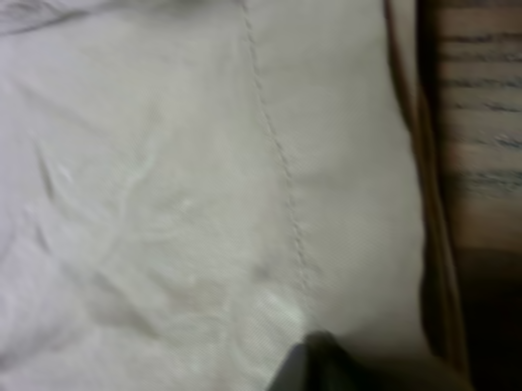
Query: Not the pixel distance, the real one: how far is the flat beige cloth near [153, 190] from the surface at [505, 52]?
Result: approx. 8.5 centimeters
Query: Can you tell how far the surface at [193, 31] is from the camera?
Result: approx. 10.1 centimeters
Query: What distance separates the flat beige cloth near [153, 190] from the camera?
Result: approx. 11.8 centimeters
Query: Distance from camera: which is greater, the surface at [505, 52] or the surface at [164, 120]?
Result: the surface at [164, 120]
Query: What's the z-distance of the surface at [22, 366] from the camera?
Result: approx. 16.4 centimeters
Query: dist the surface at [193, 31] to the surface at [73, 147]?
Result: approx. 5.7 centimeters
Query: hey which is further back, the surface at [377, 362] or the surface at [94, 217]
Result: the surface at [94, 217]
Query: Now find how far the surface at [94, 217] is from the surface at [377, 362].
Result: approx. 8.9 centimeters
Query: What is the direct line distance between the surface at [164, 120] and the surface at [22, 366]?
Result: approx. 10.8 centimeters
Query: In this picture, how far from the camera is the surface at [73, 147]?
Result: approx. 13.8 centimeters
